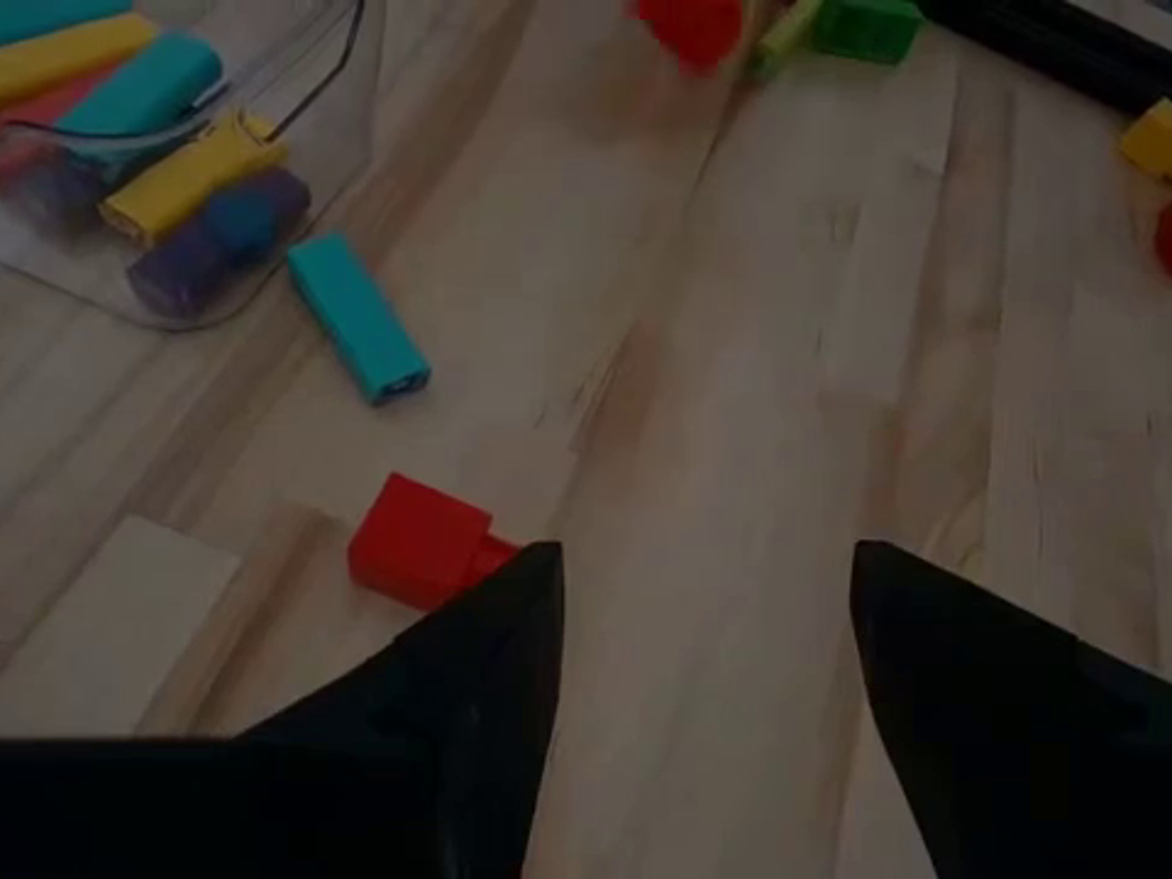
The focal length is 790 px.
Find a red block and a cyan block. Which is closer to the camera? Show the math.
Red block: at (416, 538), depth ≈ 26.0 cm
Cyan block: at (360, 321), depth ≈ 31.3 cm
Depths: 26.0 < 31.3
Closer to the camera: red block
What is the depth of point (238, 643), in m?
0.260
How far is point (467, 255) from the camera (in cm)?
36.0
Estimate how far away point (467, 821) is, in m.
0.067
